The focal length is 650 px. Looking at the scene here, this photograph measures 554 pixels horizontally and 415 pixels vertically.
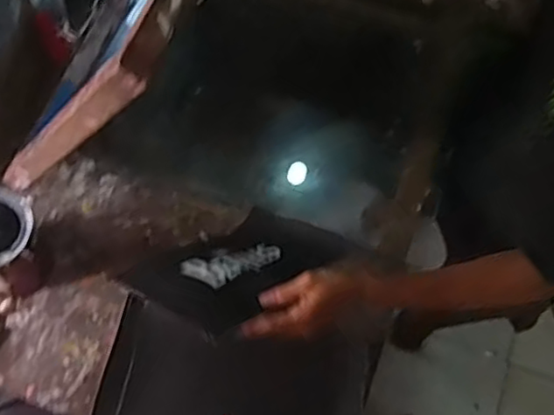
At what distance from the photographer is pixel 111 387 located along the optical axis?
86.5cm

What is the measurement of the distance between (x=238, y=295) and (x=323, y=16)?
631 millimetres

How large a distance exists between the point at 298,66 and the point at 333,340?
57.6 cm

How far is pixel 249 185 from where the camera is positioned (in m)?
1.305

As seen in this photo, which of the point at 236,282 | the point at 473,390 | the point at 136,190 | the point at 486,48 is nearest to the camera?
the point at 236,282

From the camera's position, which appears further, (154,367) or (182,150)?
(182,150)

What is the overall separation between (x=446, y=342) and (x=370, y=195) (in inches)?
18.93

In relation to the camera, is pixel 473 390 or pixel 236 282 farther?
pixel 473 390

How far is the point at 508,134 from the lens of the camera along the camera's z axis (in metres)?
1.176

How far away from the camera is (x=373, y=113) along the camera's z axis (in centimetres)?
125.4

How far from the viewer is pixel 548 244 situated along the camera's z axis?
1173 millimetres

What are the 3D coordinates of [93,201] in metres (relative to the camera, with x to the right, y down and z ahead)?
(-0.283, -0.009, 0.982)

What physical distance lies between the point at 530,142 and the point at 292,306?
2.034 ft

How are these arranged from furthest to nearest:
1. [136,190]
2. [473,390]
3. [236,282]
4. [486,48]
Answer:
[473,390], [486,48], [136,190], [236,282]

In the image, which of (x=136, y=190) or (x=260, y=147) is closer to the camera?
(x=136, y=190)

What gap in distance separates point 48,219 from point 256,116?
1.595 feet

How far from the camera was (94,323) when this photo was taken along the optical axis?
2.993 ft

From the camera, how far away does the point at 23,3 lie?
3.343 ft

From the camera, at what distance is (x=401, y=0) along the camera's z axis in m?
1.206

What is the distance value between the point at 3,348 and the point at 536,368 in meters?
1.208

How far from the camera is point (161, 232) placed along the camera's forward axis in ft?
3.228

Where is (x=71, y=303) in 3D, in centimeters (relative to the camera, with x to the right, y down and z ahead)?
(-29.6, 13.9, 91.9)

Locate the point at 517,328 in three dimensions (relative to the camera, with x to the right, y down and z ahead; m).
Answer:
(0.572, 0.289, 1.576)
